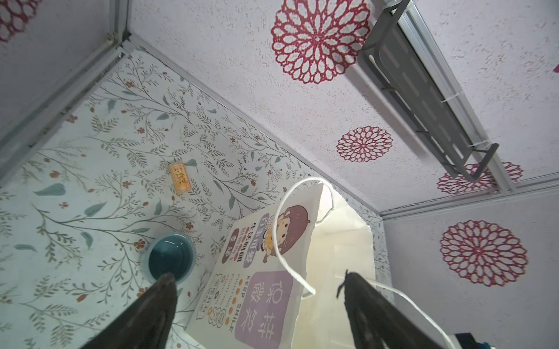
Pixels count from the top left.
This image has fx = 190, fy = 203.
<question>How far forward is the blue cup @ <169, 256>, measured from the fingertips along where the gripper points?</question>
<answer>Estimated 19.7 centimeters.</answer>
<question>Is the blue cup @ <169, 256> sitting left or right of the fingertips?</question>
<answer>Left.</answer>
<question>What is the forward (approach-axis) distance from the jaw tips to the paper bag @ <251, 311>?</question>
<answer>Around 7.5 centimeters forward.</answer>
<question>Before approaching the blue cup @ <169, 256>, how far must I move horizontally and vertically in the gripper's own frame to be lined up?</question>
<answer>Go 16.8 centimeters left and 20.1 centimeters down.</answer>
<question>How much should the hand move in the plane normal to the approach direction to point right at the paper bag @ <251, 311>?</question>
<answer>You'd move 1.2 centimeters left and 15.2 centimeters down.</answer>
